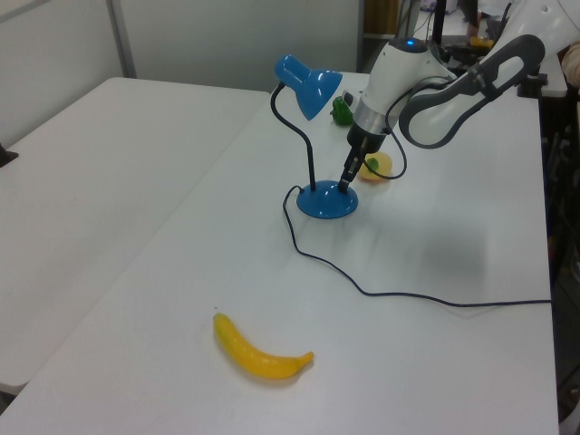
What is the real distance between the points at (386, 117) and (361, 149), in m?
0.09
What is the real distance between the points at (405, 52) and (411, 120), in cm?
12.6
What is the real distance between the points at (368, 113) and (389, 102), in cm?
4.6
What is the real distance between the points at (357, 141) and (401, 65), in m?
0.18
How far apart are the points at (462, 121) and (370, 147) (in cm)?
21.7
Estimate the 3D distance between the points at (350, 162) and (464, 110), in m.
0.28
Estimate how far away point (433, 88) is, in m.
0.96
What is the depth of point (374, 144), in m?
1.10
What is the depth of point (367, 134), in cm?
111.4
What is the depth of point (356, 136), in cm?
110.4
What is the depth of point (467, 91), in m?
0.90
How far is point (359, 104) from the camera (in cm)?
107.3
